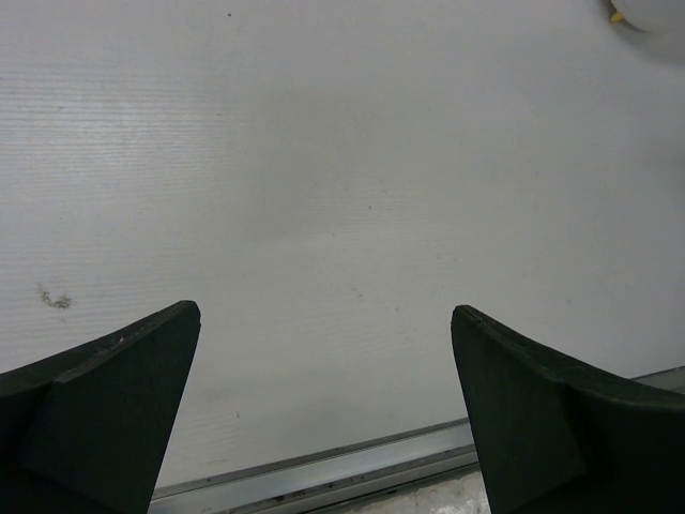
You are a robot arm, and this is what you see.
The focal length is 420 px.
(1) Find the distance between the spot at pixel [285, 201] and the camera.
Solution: 324 millimeters from the camera.
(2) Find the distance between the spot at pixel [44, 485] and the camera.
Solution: 73 millimeters from the camera.
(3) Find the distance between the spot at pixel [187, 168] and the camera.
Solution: 301 millimeters from the camera.
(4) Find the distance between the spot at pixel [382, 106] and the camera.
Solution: 352 millimeters from the camera.
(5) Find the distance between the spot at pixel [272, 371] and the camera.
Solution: 319 millimeters from the camera.
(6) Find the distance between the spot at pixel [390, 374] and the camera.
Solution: 351 millimeters from the camera.
